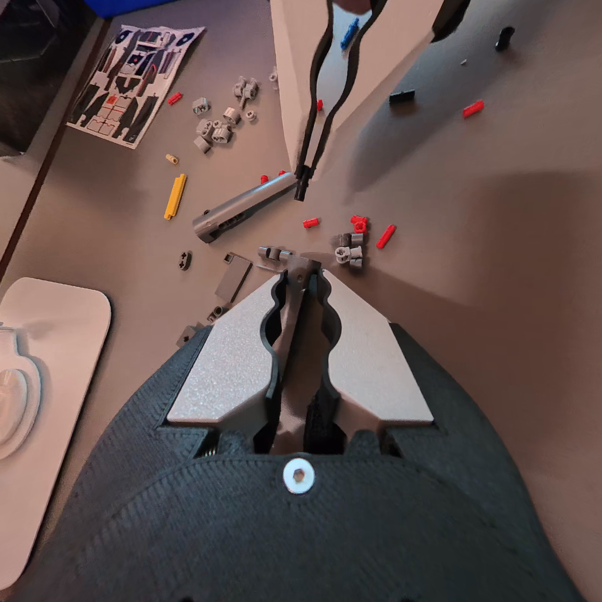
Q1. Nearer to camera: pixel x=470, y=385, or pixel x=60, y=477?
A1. Pixel x=470, y=385.

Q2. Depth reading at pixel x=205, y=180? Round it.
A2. About 22 centimeters.

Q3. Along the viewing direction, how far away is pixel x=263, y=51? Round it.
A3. About 23 centimeters.

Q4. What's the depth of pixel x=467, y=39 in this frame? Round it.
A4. About 17 centimeters.

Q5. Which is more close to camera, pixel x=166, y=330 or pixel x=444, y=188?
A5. Pixel x=444, y=188.

